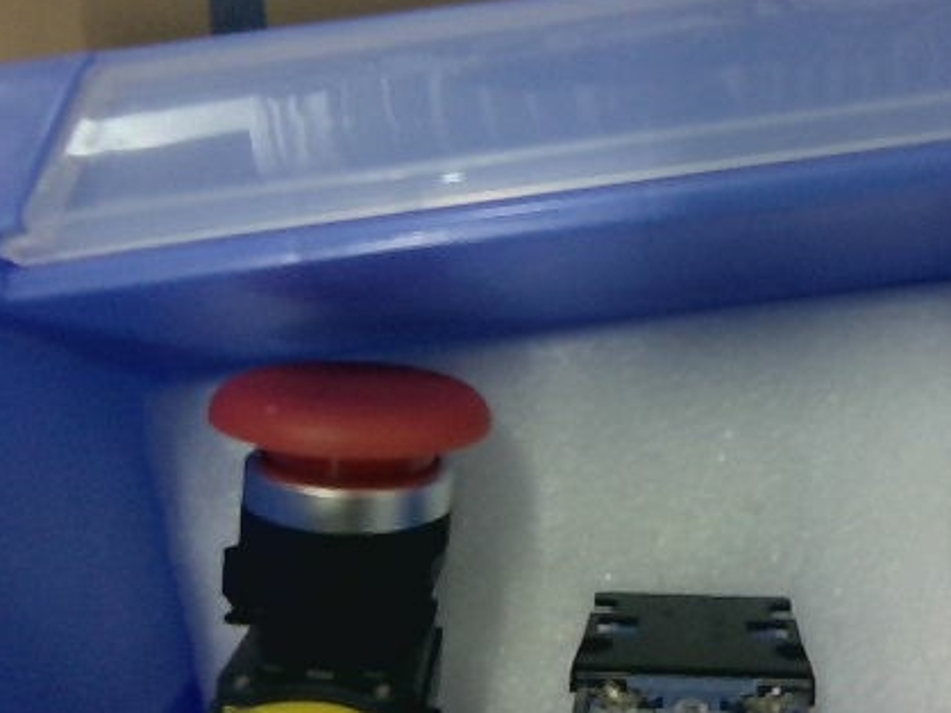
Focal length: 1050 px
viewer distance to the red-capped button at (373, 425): 14.3 centimeters
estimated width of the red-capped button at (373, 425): 1.7 centimeters
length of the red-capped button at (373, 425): 3.8 centimeters
